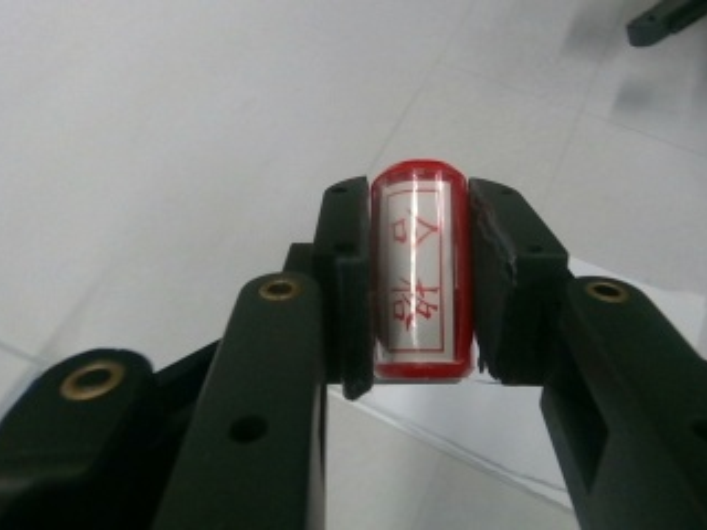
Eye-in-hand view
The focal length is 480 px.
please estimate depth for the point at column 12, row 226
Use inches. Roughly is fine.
About 10in
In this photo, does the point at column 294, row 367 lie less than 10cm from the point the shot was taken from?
Yes
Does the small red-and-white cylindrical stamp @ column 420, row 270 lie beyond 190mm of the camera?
No
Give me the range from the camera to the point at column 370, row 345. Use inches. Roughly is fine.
About 4in
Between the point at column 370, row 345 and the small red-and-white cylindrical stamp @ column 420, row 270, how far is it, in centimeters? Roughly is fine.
About 2cm
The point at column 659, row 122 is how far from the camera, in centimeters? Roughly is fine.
About 26cm
